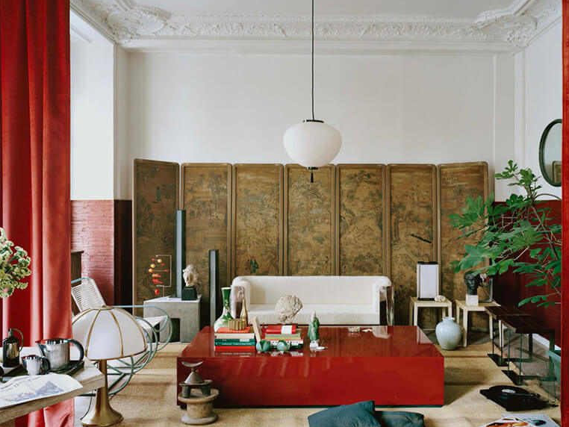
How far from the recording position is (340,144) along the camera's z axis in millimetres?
4644

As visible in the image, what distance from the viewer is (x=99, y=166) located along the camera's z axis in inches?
255

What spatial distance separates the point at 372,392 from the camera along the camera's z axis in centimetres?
397

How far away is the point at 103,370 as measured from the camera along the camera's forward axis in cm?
376

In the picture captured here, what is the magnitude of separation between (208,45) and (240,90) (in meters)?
0.68

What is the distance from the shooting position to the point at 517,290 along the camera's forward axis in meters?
6.45

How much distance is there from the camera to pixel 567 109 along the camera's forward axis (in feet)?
11.2

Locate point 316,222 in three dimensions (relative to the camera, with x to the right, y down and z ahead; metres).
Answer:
(0.42, 0.11, 6.66)

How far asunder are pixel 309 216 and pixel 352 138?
1.21 metres

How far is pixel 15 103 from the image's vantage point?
3456 mm

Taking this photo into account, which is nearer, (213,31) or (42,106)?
(42,106)

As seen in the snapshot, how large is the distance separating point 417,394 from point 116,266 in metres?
4.08

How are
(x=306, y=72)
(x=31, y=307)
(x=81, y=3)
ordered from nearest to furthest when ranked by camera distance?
1. (x=31, y=307)
2. (x=81, y=3)
3. (x=306, y=72)

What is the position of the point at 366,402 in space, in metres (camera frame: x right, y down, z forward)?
(0.61, 1.41, 3.73)

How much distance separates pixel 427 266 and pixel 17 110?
4647 millimetres

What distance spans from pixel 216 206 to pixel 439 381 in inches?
148

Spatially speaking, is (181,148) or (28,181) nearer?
(28,181)

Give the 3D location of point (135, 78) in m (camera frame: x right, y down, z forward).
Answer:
(-1.97, -1.80, 6.92)

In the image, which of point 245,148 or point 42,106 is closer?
point 42,106

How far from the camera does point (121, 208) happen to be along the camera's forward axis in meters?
6.60

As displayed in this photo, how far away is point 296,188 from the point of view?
6700 millimetres

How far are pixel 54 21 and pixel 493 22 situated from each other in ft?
16.1

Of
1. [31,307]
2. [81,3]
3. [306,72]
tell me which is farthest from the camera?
[306,72]
